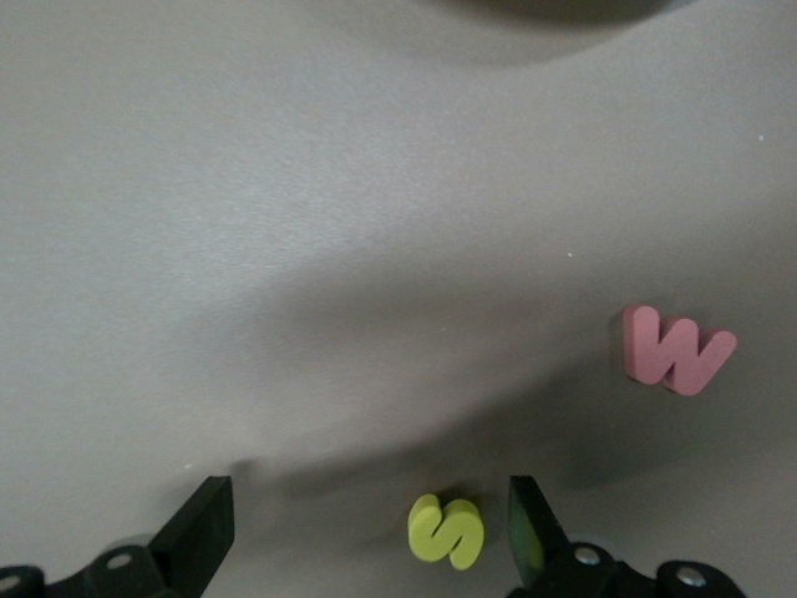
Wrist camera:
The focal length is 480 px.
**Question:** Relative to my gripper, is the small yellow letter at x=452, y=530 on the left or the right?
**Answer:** Right for the small yellow letter at x=452, y=530.

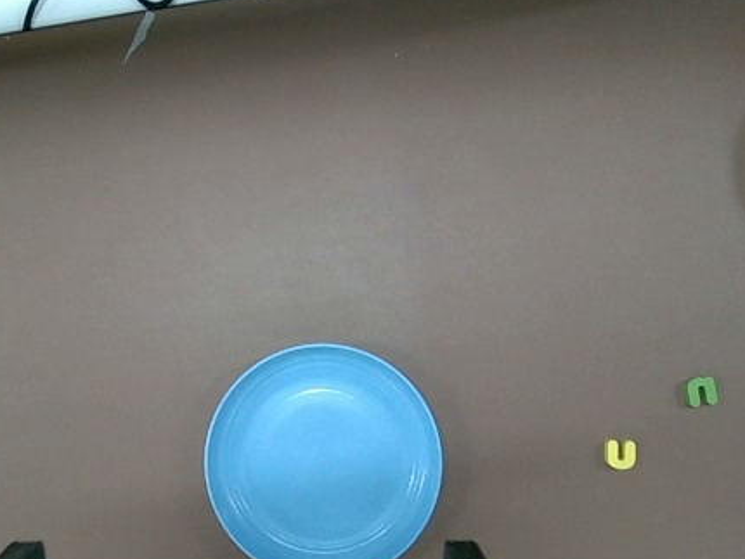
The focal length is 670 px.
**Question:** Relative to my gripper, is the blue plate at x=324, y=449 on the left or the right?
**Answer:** Right for the blue plate at x=324, y=449.

